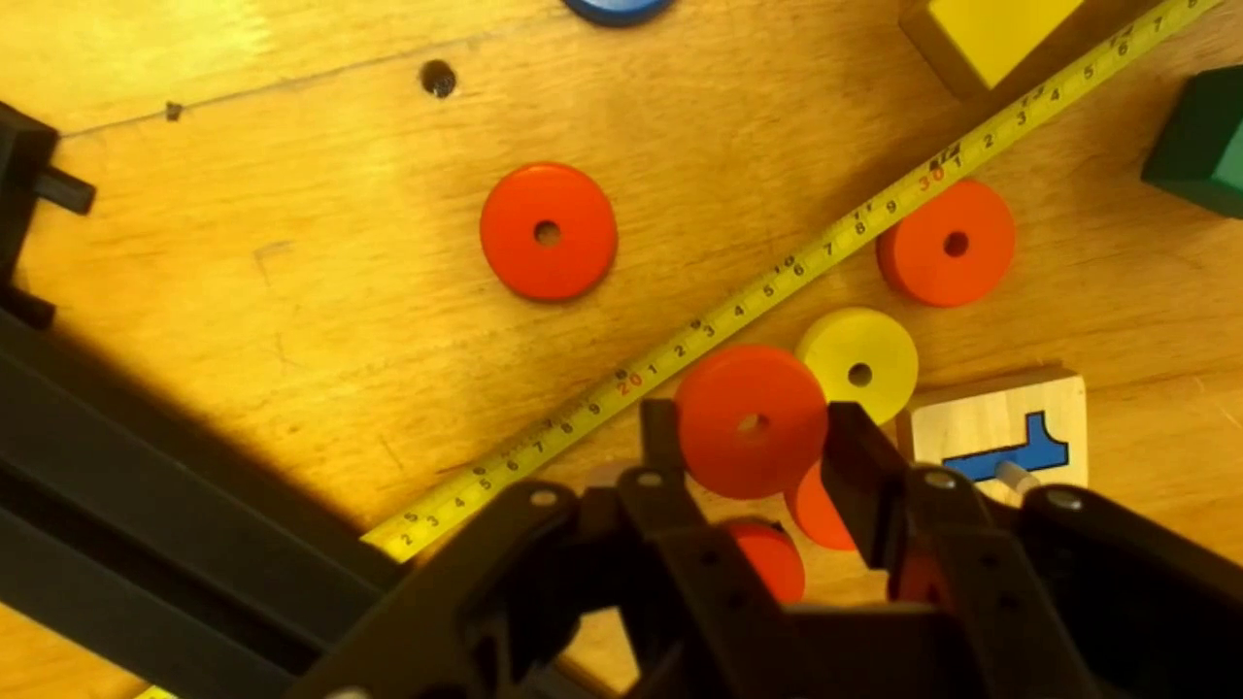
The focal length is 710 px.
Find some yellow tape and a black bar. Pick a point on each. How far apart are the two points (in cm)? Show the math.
Yellow tape: pixel (737, 311), depth ≈ 19.9 cm
Black bar: pixel (176, 504), depth ≈ 18.5 cm
Difference in the image plane ≈ 15.6 cm
Depth difference = 19.9 - 18.5 = 1.4 cm
Straight-line distance = √(difference in the image plane² + depth difference²) = √(15.6² + 1.4²) = 15.7 cm
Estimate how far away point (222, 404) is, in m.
0.207
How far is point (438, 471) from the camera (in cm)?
21.6
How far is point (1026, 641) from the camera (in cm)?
8.0
